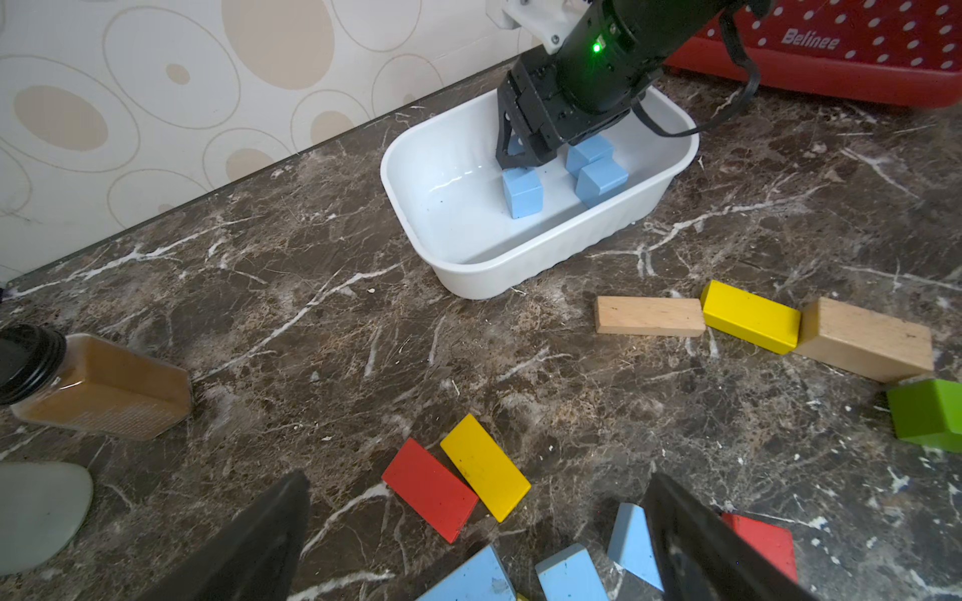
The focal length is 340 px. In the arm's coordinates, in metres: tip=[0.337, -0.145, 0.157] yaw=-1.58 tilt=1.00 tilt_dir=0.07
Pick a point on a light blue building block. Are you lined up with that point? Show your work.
Light blue building block: pixel (629, 547)
Going straight down, the gripper lands at: (503, 500)
Gap right in the image ≈ 0.068 m
Gap up in the image ≈ -0.021 m
Image right, in the arm's axes = (cos(yaw), sin(yaw)) = (cos(-1.58), sin(-1.58)) = (-0.009, -1.000)
Image up, in the arm's axes = (-sin(yaw), cos(yaw)) = (1.000, -0.009)
Move = gap right * image right + gap up * image up = 0.068 * (-0.009, -1.000) + (-0.021) * (1.000, -0.009) = (-0.022, -0.068) m
Target = tip + move = (0.337, -0.145) + (-0.022, -0.068) = (0.315, -0.213) m
Distance to move = sqrt((-0.022)^2 + (-0.068)^2) = 0.071 m
Lined up (within 0.02 m)? 0.071 >= 0.02, so no
